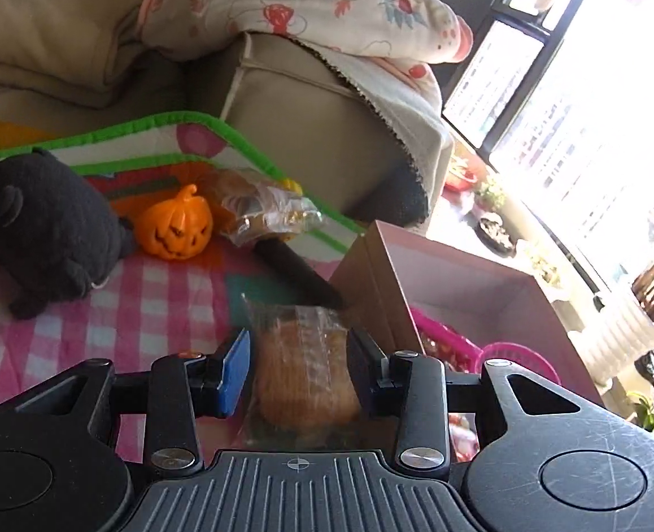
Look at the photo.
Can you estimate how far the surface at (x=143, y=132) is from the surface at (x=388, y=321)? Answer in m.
0.265 m
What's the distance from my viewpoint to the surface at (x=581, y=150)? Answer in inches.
83.4 in
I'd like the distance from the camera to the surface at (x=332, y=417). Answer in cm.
21.0 cm
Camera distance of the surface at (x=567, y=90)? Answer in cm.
216.8 cm
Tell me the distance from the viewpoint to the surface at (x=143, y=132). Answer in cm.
33.8 cm
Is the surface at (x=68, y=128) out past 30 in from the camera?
no
